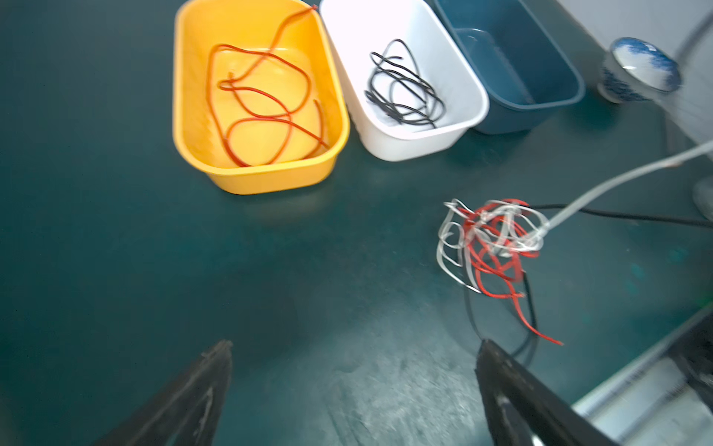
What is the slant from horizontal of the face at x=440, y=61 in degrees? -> 82°
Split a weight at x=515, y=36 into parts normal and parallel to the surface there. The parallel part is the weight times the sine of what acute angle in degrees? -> 84°
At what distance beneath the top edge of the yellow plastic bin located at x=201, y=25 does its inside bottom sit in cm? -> 6.4 cm
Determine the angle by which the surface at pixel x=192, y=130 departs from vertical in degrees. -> 6°
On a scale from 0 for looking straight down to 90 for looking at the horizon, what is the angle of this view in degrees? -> 23°
